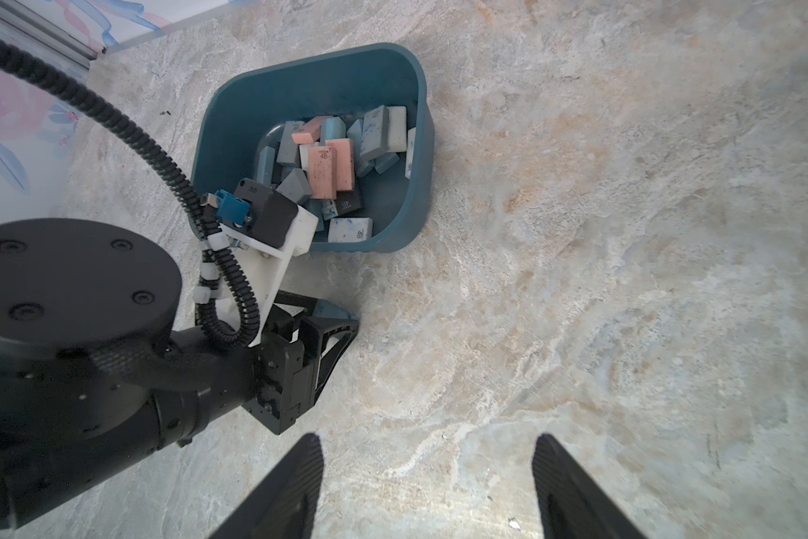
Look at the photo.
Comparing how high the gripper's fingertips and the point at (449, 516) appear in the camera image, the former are higher.
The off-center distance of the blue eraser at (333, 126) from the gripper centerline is 9.9 cm to the left.
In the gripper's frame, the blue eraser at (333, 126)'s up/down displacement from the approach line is 6.8 cm up.
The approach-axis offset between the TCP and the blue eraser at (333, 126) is 27.9 cm.
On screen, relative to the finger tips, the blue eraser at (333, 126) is higher.
